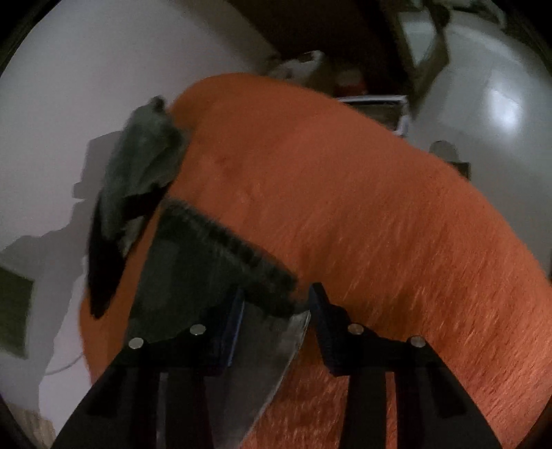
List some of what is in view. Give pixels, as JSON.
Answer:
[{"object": "white wall", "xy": [69, 86]}]

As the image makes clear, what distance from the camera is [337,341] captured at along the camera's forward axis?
7.8 cm
